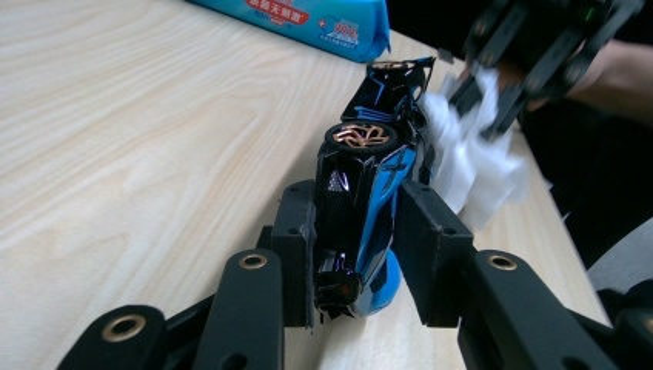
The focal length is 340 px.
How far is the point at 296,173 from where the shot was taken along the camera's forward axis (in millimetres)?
187

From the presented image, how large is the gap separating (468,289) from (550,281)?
158mm

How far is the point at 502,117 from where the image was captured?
0.169 meters

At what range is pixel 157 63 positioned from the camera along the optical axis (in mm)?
222

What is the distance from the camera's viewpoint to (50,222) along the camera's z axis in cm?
12.3

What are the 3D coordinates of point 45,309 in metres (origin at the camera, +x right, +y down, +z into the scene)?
(-0.088, 0.039, 0.103)

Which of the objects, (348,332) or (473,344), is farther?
(348,332)

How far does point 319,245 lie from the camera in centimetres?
8.8

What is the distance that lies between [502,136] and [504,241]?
67 millimetres

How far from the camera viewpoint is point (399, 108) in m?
0.152

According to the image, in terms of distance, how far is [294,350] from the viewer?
4.65 inches

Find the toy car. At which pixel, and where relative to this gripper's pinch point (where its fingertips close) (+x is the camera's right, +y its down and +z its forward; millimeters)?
[368,191], offset (1, -6, -28)

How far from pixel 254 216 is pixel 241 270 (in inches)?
3.56

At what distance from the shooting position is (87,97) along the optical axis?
0.580ft

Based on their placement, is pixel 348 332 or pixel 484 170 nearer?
pixel 348 332

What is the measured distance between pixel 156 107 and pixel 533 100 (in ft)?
0.688

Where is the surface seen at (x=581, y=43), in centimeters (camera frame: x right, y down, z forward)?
(13.8, -7.7, 18.0)
